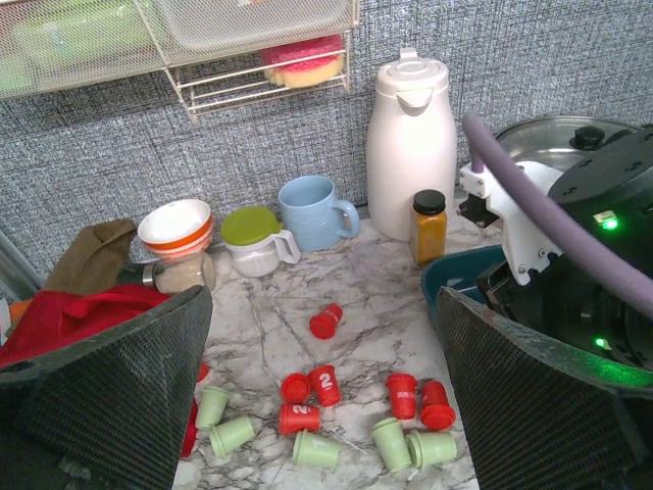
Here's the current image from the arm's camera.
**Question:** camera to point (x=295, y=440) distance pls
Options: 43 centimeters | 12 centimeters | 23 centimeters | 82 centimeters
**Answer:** 43 centimeters

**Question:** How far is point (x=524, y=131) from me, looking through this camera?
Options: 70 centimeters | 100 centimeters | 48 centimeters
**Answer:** 70 centimeters

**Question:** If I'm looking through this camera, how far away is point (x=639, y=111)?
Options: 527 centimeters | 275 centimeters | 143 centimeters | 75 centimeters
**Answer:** 75 centimeters

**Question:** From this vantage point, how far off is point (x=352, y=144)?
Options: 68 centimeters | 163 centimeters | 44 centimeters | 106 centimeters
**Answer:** 68 centimeters

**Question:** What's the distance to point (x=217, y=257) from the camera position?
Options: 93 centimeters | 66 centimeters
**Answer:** 66 centimeters

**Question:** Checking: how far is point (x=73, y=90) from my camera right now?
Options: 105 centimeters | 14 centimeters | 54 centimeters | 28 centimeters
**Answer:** 54 centimeters

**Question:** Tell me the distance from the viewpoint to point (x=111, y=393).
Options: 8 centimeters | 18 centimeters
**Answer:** 8 centimeters

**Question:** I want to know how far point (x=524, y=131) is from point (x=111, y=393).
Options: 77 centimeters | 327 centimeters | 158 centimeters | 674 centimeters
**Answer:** 77 centimeters

